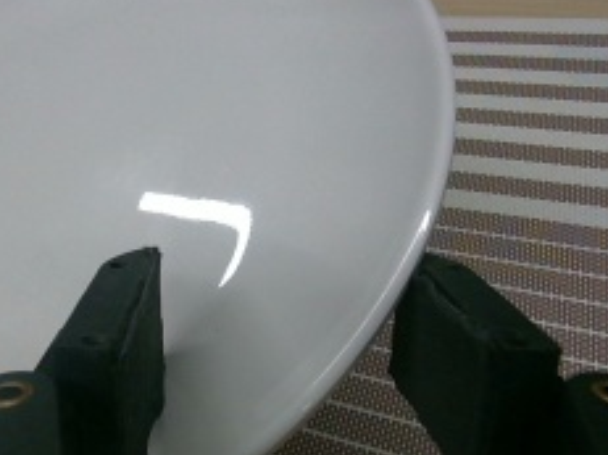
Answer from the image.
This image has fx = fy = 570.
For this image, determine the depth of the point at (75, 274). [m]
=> Maybe 0.112 m.
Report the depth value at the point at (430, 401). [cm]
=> 8.6 cm or so.
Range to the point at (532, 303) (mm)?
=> The depth is 228 mm.
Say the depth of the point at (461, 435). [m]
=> It's about 0.078 m away.
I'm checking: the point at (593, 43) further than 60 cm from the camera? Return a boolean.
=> False
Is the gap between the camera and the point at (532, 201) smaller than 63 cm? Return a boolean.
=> True
